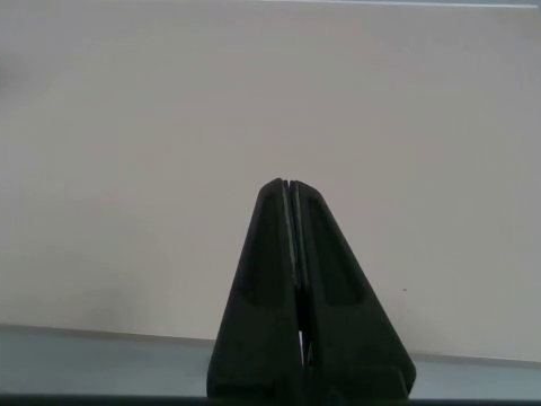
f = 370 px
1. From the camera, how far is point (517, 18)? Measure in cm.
That's 53.9cm.
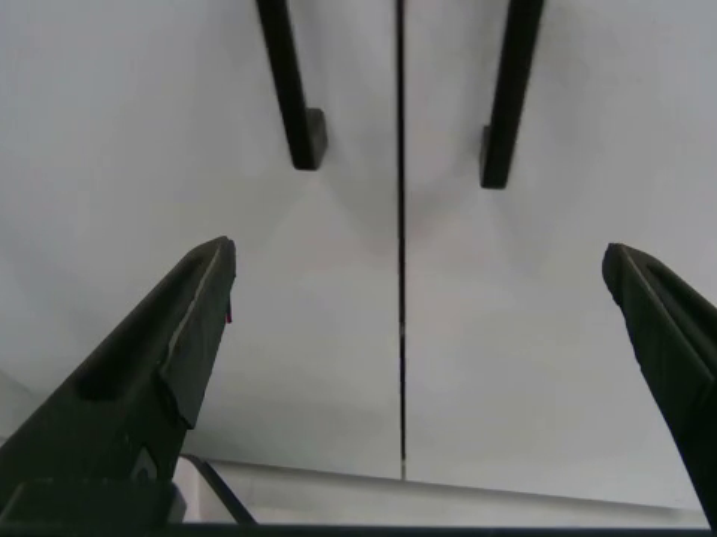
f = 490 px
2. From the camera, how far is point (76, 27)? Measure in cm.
That's 20.0cm.
